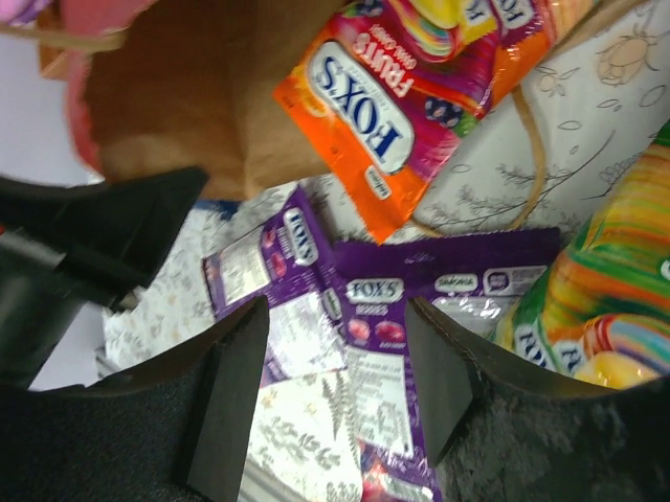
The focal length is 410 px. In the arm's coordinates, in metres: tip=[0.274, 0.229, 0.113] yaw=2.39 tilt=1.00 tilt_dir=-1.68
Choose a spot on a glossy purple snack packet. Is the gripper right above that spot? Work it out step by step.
Glossy purple snack packet: pixel (496, 267)
Going straight down, the gripper lands at: (456, 274)
Gap right in the image ≈ 0.020 m
Gap up in the image ≈ 0.005 m
Image right, in the arm's axes = (cos(yaw), sin(yaw)) = (cos(2.39), sin(2.39)) = (-0.731, 0.683)
Image up, in the arm's axes = (-sin(yaw), cos(yaw)) = (-0.683, -0.731)
Move = gap right * image right + gap up * image up = 0.020 * (-0.731, 0.683) + 0.005 * (-0.683, -0.731) = (-0.018, 0.010) m
New position = tip + move = (0.274, 0.229) + (-0.018, 0.010) = (0.256, 0.239) m
Distance to move = sqrt((-0.018)^2 + 0.010^2) = 0.021 m
Lined up (within 0.02 m)? 0.021 >= 0.02, so no
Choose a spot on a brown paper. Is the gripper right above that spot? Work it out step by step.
Brown paper: pixel (180, 98)
Going straight down, the gripper lands at: (456, 274)
Gap right in the image ≈ -0.169 m
Gap up in the image ≈ 0.106 m
Image right, in the arm's axes = (cos(yaw), sin(yaw)) = (cos(2.39), sin(2.39)) = (-0.731, 0.683)
Image up, in the arm's axes = (-sin(yaw), cos(yaw)) = (-0.683, -0.731)
Move = gap right * image right + gap up * image up = -0.169 * (-0.731, 0.683) + 0.106 * (-0.683, -0.731) = (0.051, -0.193) m
New position = tip + move = (0.274, 0.229) + (0.051, -0.193) = (0.325, 0.036) m
Distance to move = sqrt(0.051^2 + (-0.193)^2) = 0.200 m
Lined up (within 0.02 m)? 0.200 >= 0.02, so no
